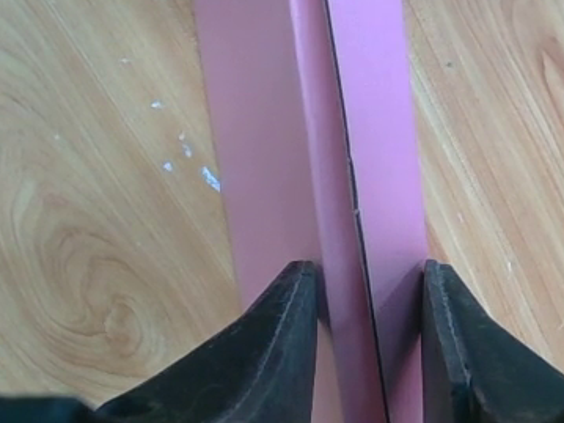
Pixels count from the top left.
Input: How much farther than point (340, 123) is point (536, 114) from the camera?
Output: ~13.1 cm
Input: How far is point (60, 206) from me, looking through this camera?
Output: ~19.3 cm
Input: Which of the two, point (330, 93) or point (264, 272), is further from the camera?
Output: point (264, 272)
